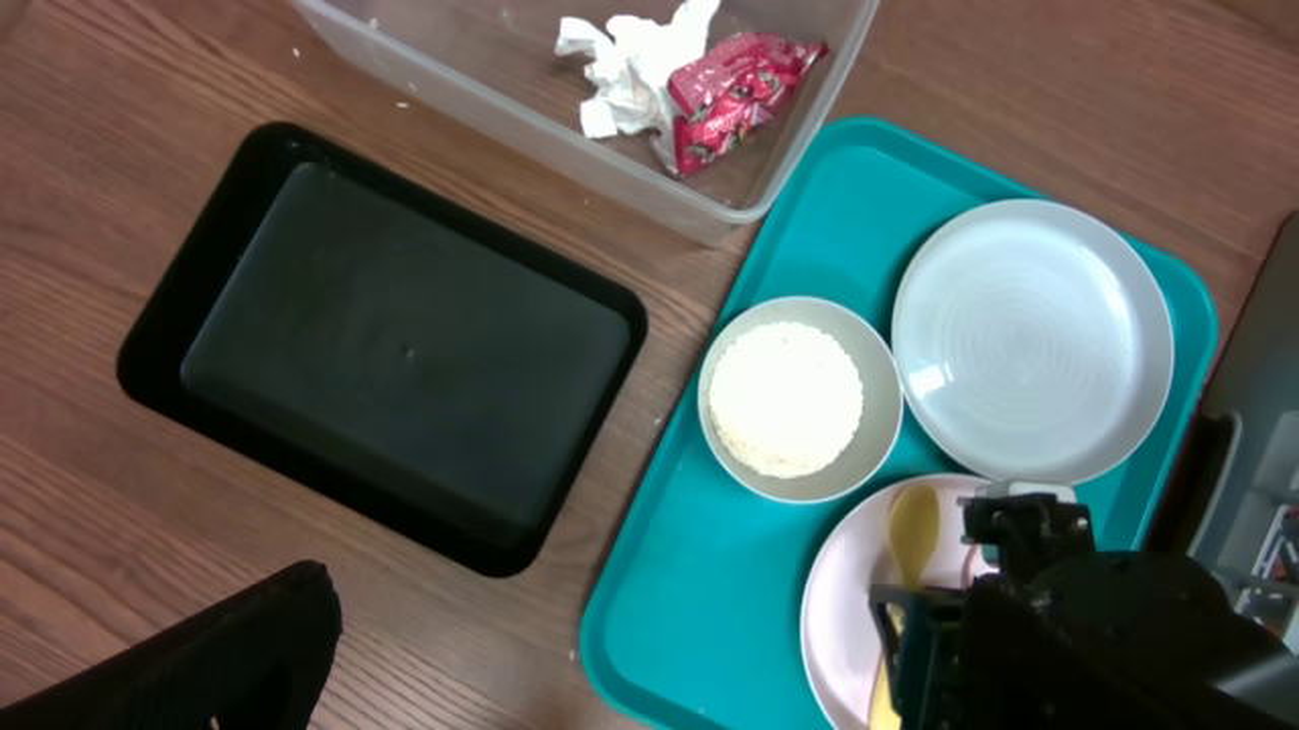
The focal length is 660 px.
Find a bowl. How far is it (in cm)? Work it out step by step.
Position in the image: (818, 487)
Endpoints: (800, 297), (800, 501)
Apparent span = 501 - 297 = 204 px
True span ~ 12.3 cm
Depth = focal length * true span / apparent span = 660 * 12.3 / 204 = 39.8 cm
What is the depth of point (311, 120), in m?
0.435
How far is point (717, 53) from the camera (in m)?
0.381
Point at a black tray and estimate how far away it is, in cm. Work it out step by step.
Position in the image: (372, 341)
Endpoints: (183, 245), (587, 447)
Apparent span = sqrt((587 - 183)**2 + (447 - 245)**2) = 452 px
True span ~ 27.2 cm
Depth = focal length * true span / apparent span = 660 * 27.2 / 452 = 39.7 cm
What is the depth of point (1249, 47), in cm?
47.0
